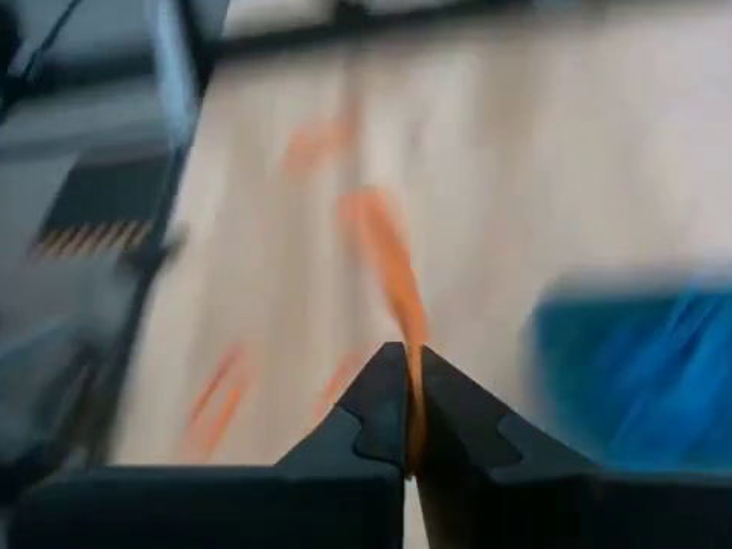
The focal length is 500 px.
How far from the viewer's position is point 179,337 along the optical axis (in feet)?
1.287

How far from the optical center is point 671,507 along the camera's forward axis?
36 millimetres

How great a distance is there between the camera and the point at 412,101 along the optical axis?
529 mm

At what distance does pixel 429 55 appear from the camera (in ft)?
1.889

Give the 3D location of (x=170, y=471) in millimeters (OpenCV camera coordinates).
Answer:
(-14, 14, 35)

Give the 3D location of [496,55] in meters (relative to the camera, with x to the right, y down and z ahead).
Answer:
(0.146, -0.245, 0.555)

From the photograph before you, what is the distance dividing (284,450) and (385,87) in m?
0.403

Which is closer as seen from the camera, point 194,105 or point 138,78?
point 194,105

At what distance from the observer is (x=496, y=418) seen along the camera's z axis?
0.071 m

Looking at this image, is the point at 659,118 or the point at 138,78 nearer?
the point at 659,118

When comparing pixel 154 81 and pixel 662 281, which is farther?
pixel 154 81

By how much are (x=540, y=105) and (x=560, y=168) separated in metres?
0.092

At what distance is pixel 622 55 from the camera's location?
1.712 ft

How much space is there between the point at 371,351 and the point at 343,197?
0.533ft

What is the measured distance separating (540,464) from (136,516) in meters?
0.044

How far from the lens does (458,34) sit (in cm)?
59.3

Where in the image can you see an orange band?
(389, 273)

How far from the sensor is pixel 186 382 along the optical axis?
36.7cm
